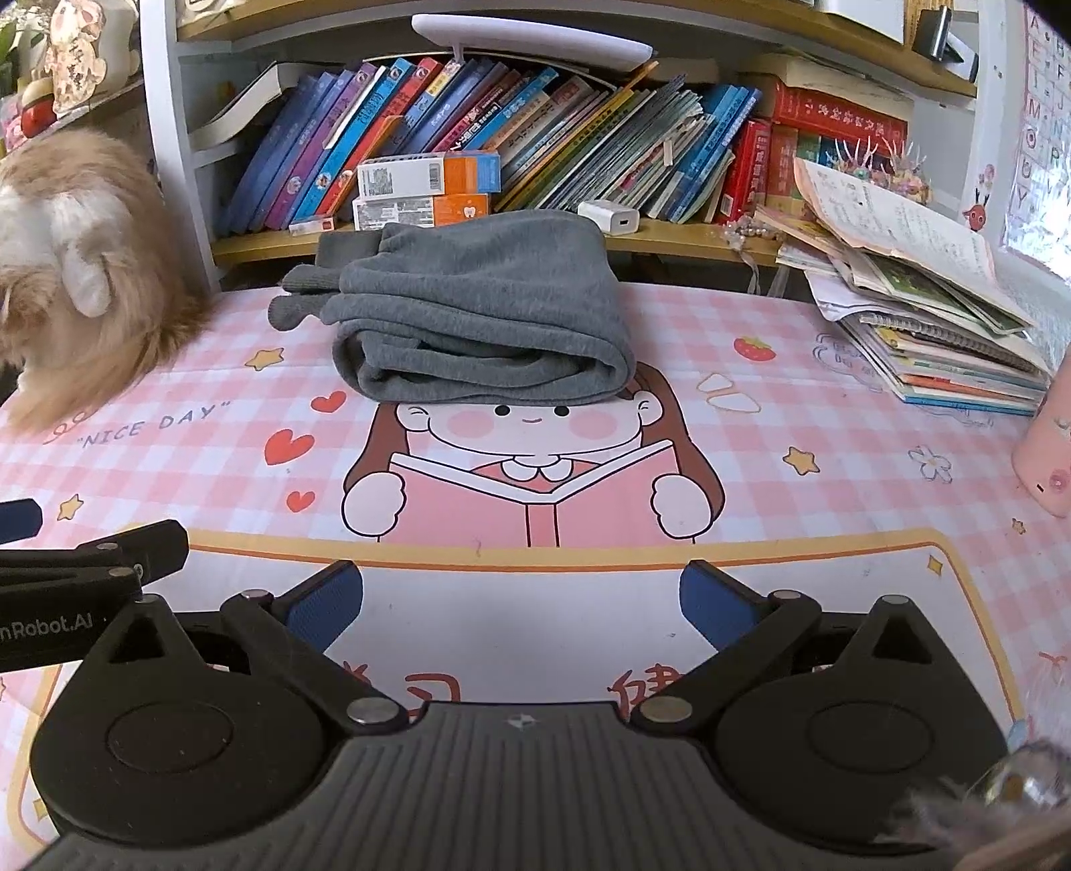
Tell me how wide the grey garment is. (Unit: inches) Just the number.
7.1
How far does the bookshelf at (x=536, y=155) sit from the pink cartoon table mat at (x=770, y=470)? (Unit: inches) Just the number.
15.9
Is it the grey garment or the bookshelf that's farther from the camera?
bookshelf
